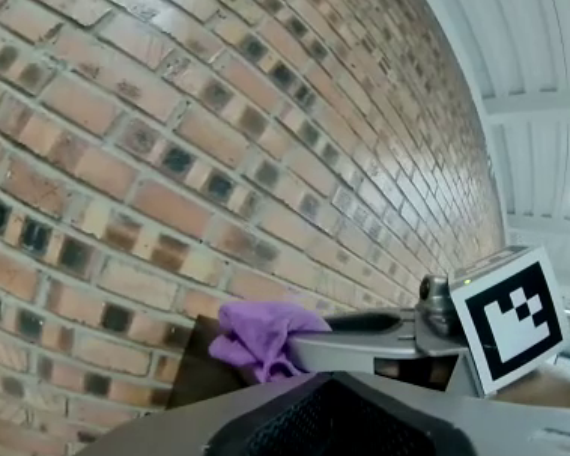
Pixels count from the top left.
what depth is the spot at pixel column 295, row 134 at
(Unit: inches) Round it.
About 17 inches
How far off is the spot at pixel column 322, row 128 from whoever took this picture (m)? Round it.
About 0.45 meters
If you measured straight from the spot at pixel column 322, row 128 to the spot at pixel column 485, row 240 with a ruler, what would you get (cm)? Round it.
About 158 centimeters
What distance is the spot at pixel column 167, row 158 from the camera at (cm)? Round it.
About 32 centimeters
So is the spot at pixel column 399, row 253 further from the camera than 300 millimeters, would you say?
Yes
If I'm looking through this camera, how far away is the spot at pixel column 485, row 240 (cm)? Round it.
About 124 centimeters
